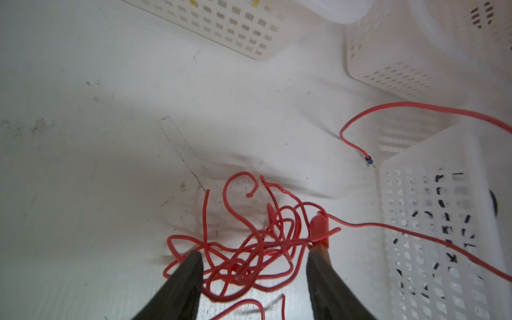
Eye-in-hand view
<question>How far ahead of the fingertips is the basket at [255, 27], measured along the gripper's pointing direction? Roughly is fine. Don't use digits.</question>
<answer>Eleven centimetres.</answer>
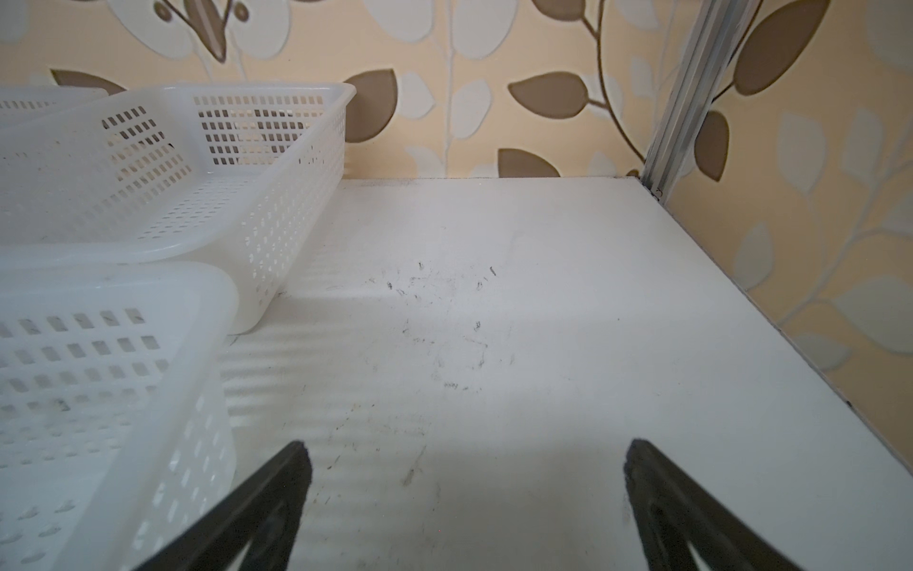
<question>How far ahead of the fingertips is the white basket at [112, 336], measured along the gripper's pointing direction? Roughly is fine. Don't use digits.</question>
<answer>Five centimetres.</answer>
